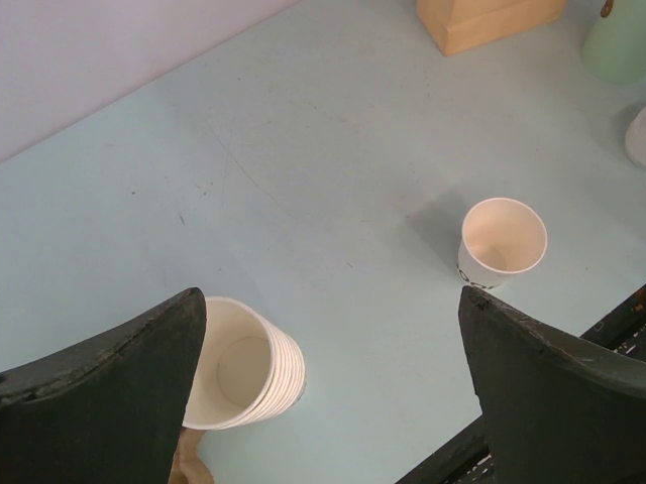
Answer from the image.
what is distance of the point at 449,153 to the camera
Approx. 623mm.
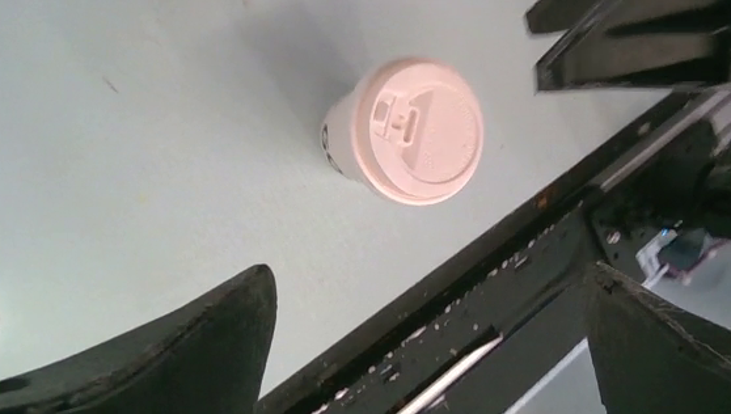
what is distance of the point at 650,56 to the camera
Approx. 221mm.
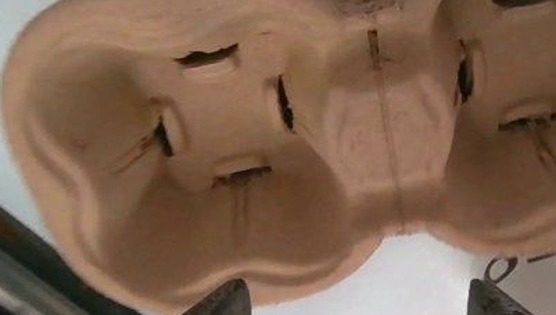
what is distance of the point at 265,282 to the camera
Approx. 196mm.
